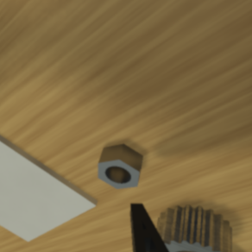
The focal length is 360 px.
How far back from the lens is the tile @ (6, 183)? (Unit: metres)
0.172 m
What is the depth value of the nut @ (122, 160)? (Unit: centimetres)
13.4 cm
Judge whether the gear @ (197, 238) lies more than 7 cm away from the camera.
yep
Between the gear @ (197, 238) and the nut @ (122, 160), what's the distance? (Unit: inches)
1.8 in
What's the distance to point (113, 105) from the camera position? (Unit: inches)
5.0 in
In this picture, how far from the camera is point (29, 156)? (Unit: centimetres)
15.7 cm
